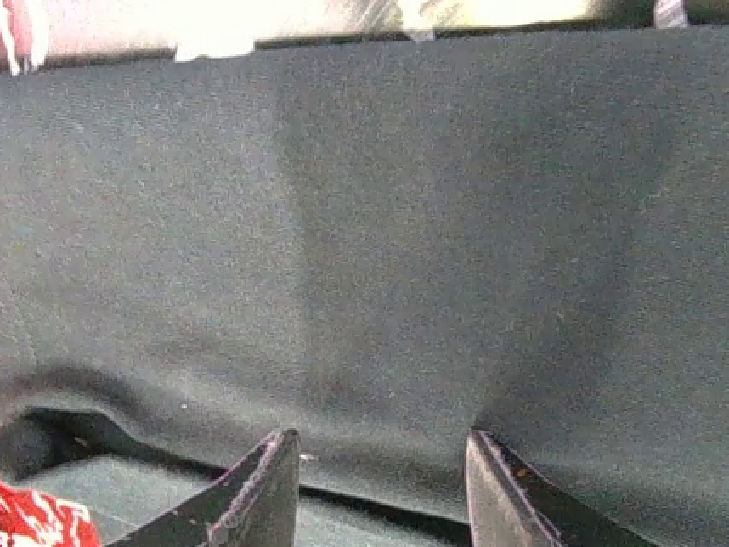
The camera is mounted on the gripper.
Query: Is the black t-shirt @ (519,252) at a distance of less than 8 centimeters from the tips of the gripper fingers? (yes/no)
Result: yes
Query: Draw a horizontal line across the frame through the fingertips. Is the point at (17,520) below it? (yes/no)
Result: yes
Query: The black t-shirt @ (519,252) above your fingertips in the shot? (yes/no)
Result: yes
